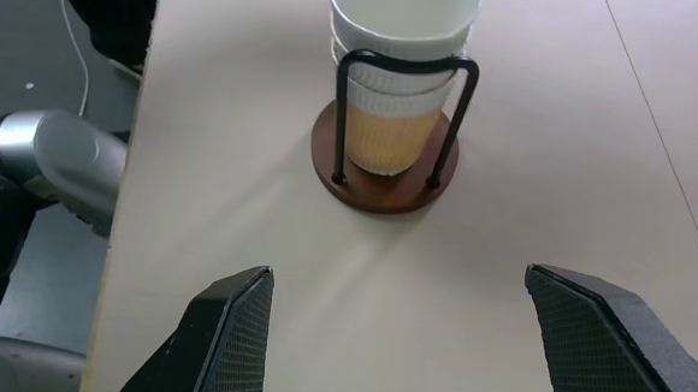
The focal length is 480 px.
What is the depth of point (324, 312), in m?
0.290
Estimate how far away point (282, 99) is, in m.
0.357
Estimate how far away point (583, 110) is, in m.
0.369
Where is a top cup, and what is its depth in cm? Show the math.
Pixel: (406, 0)
Endpoints: (331, 2), (479, 2)
Size in pixels = 479 − 331 = 148 px
Physical size ≈ 7.2 cm
Distance from the camera = focal length × physical size / size in pixels = 480 × 7.2 / 148 = 23.4 cm
